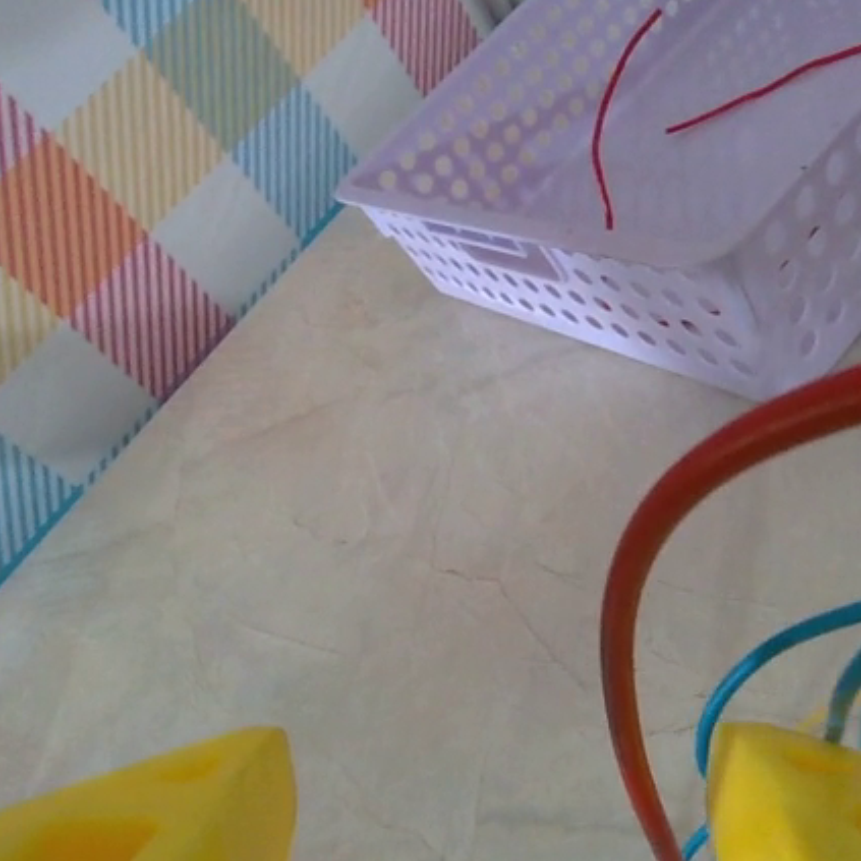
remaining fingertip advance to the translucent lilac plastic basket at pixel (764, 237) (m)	0.156
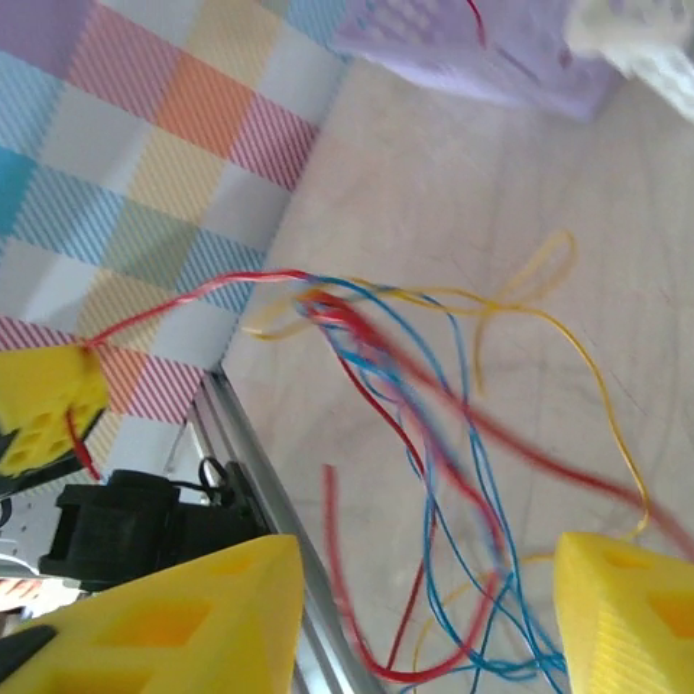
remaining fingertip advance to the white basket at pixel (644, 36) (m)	0.150
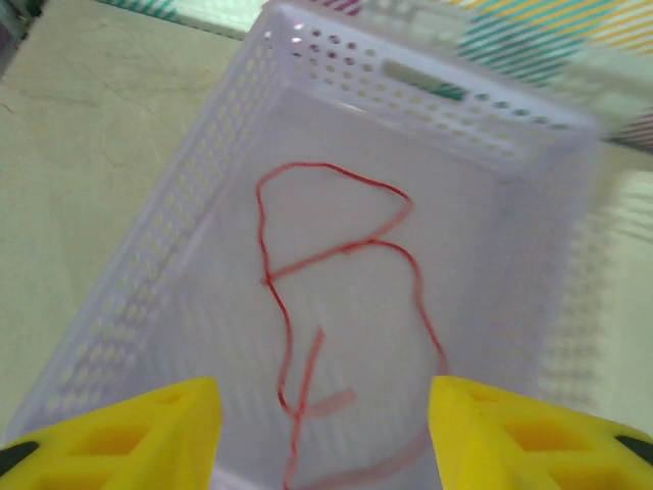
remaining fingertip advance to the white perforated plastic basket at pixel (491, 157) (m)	0.272
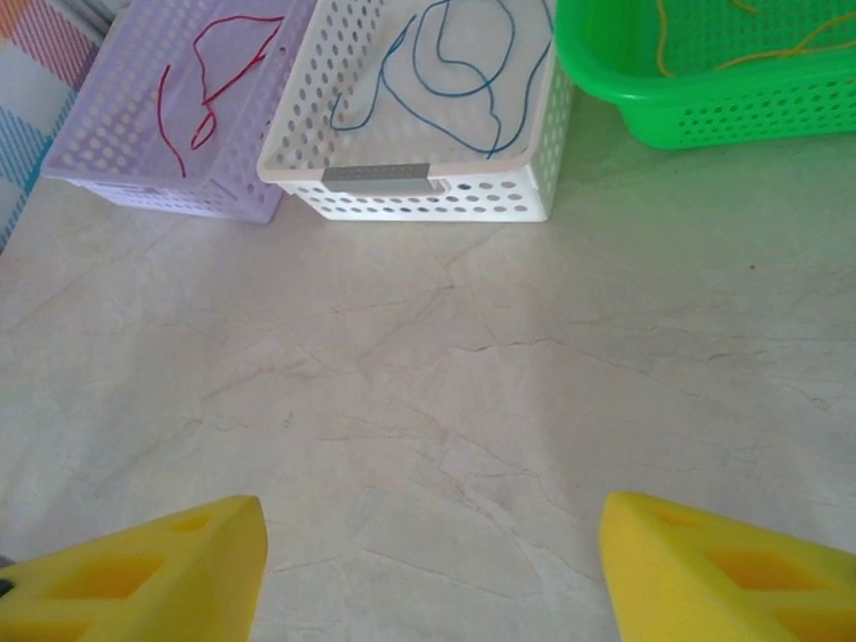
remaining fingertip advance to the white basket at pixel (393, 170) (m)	0.268
